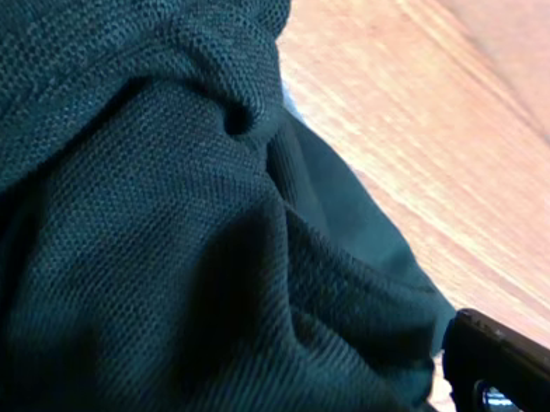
What distance lies between the black soft-fabric garment seen at x=91, y=297 and the tips of the gripper? 1.1 inches
